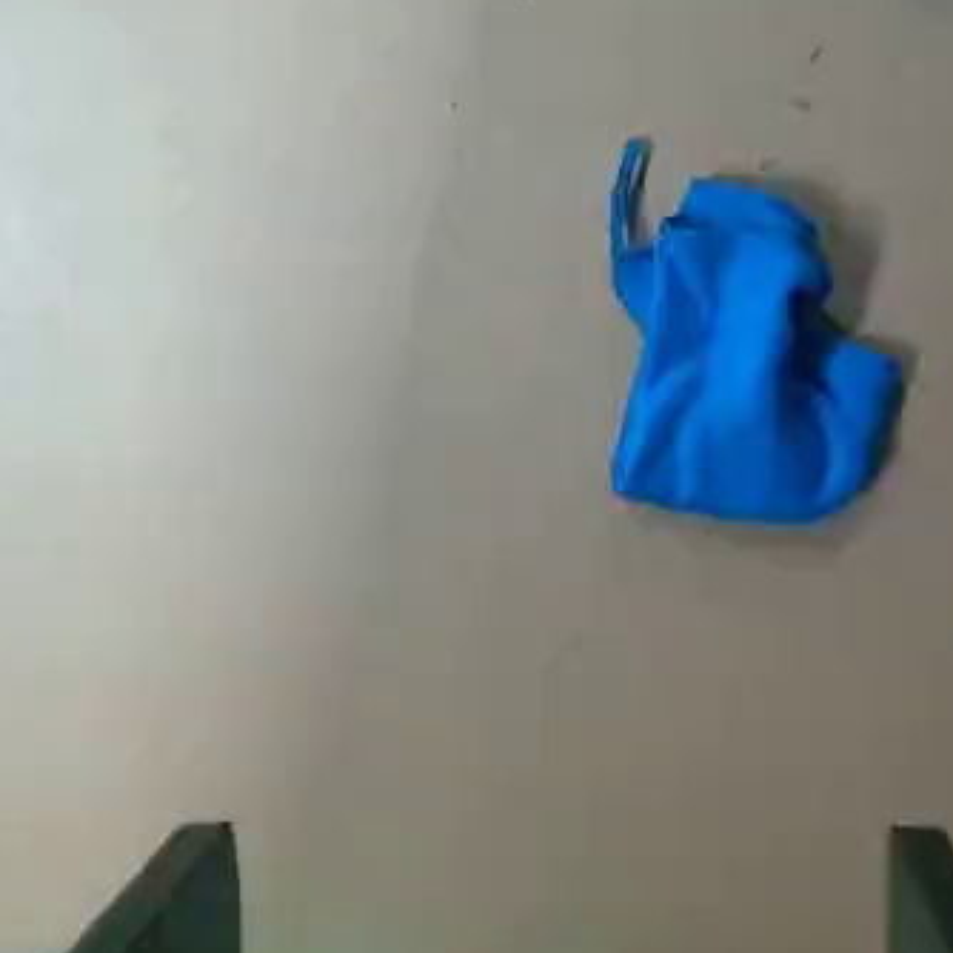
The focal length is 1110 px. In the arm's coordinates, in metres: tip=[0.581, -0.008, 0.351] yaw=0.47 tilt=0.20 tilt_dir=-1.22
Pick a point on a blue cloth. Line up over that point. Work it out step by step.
Blue cloth: pixel (757, 415)
Where the gripper would land: (632, 330)
Gap right in the picture: about 0.053 m
Gap up in the picture: about -0.029 m
Picture right, in the arm's axes = (cos(yaw), sin(yaw)) = (cos(0.47), sin(0.47)) = (0.892, 0.453)
Picture up, in the arm's axes = (-sin(yaw), cos(yaw)) = (-0.453, 0.892)
Move = gap right * picture right + gap up * picture up = 0.053 * (0.892, 0.453) + (-0.029) * (-0.453, 0.892) = (0.060, -0.002) m
Target = tip + move = (0.581, -0.008) + (0.060, -0.002) = (0.641, -0.010) m
Length of the move = sqrt(0.060^2 + (-0.002)^2) = 0.060 m
Lined up already (within 0.02 m)? 0.060 >= 0.02, so no
